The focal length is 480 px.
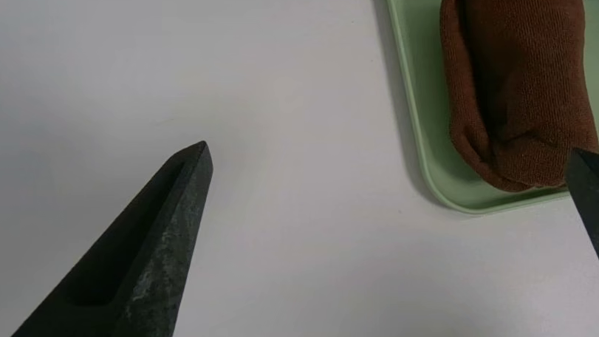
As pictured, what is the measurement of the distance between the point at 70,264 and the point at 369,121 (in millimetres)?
195

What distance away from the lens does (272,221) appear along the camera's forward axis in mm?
292

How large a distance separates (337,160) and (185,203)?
197 millimetres

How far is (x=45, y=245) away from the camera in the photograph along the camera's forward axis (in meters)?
0.28

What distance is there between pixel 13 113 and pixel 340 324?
22.8cm

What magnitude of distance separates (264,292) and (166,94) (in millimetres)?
132

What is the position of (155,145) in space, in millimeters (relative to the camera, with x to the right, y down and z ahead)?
(-85, -13, 293)

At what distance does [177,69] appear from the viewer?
299 millimetres

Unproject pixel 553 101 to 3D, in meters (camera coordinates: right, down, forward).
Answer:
(0.131, -0.035, 0.233)

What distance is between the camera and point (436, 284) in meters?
0.29

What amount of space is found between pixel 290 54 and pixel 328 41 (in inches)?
1.00

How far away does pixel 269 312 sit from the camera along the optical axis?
28.6cm

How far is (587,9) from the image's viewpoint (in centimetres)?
31.3

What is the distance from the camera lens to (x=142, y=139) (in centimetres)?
29.4

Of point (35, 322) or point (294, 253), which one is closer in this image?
point (35, 322)

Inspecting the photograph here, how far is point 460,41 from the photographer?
0.27m

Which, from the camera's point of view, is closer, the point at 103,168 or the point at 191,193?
the point at 191,193

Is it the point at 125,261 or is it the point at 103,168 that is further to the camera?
the point at 103,168

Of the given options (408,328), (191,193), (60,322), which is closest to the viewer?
(60,322)

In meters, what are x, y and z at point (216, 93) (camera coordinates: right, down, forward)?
(-0.050, -0.046, 0.298)

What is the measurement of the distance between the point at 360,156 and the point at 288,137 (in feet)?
0.15

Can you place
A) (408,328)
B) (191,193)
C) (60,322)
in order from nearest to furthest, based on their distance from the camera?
(60,322), (191,193), (408,328)

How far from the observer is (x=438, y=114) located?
0.986ft
